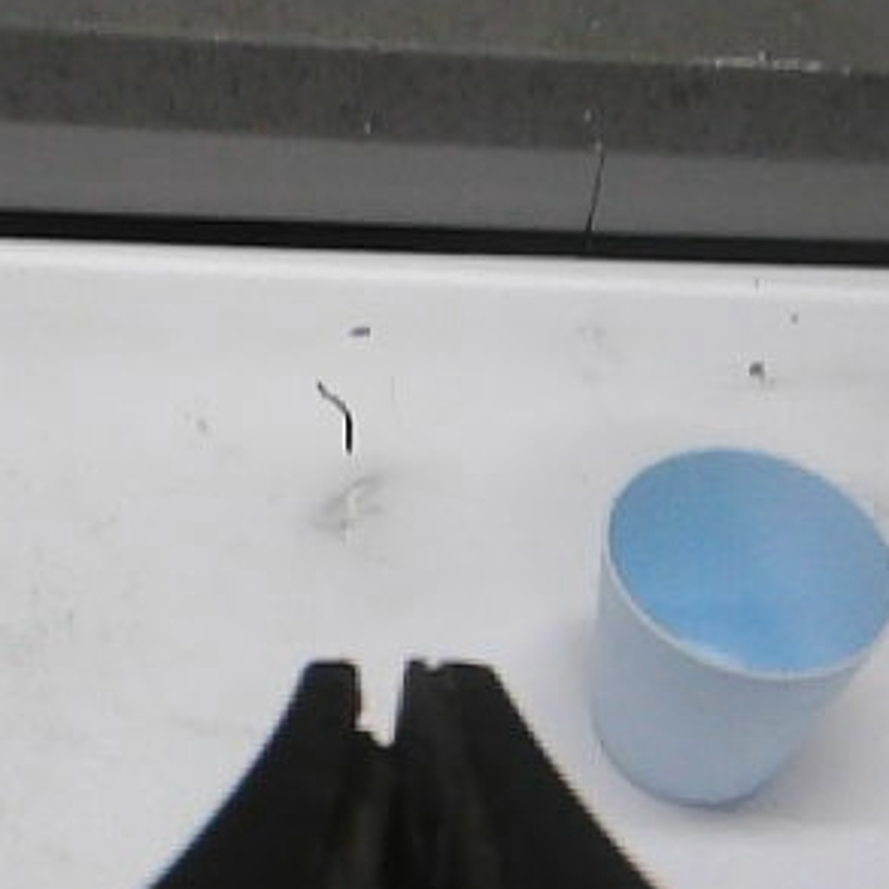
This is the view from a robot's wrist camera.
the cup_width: 7.0 centimeters
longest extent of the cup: 10.0 centimeters
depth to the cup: 44.9 centimeters
